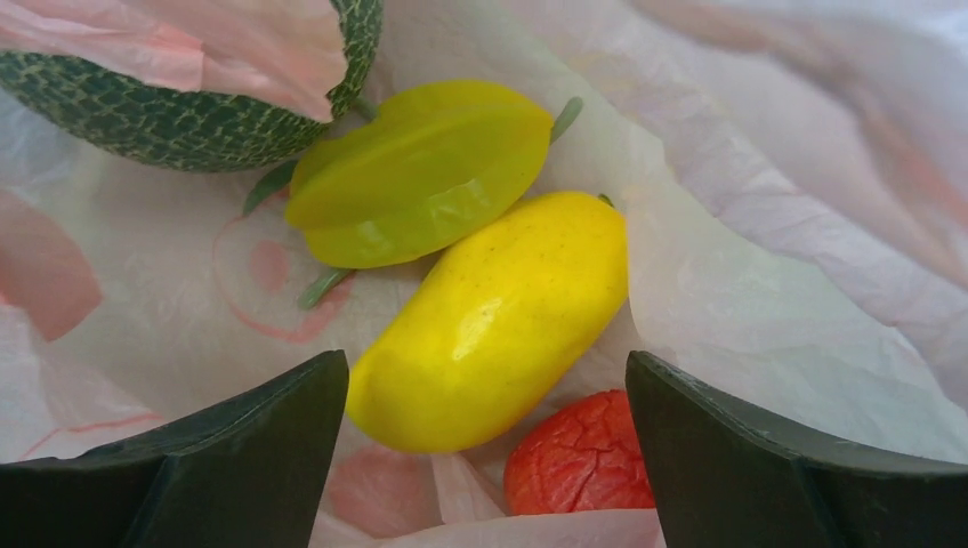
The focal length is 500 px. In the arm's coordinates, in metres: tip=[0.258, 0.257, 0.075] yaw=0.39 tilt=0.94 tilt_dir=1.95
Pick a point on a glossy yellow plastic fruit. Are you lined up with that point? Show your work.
Glossy yellow plastic fruit: at (513, 307)
Where the gripper would land if lowered vertically: (487, 366)
Gap right in the image ≈ 0.009 m
Gap up in the image ≈ 0.019 m
Image right, in the arm's axes = (cos(yaw), sin(yaw)) = (cos(0.39), sin(0.39)) = (0.925, 0.380)
Image up, in the arm's axes = (-sin(yaw), cos(yaw)) = (-0.380, 0.925)
Move = gap right · image right + gap up · image up = 0.009 · (0.925, 0.380) + 0.019 · (-0.380, 0.925) = (0.001, 0.021) m
Goal = tip + move = (0.258, 0.257) + (0.001, 0.021) = (0.259, 0.278) m
Length of the move = √(0.001² + 0.021²) = 0.021 m
Lined up (within 0.02 m)? 0.021 ≥ 0.02, so no
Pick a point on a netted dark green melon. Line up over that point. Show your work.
Netted dark green melon: at (193, 147)
Where the gripper would land if lowered vertically: (487, 366)
Gap right in the image ≈ -0.084 m
Gap up in the image ≈ 0.063 m
Image right, in the arm's axes = (cos(yaw), sin(yaw)) = (cos(0.39), sin(0.39)) = (0.925, 0.380)
Image up, in the arm's axes = (-sin(yaw), cos(yaw)) = (-0.380, 0.925)
Move = gap right · image right + gap up · image up = -0.084 · (0.925, 0.380) + 0.063 · (-0.380, 0.925) = (-0.102, 0.026) m
Goal = tip + move = (0.258, 0.257) + (-0.102, 0.026) = (0.156, 0.283) m
Length of the move = √((-0.102)² + 0.026²) = 0.105 m
Lined up already (within 0.02 m)? 0.105 ≥ 0.02, so no
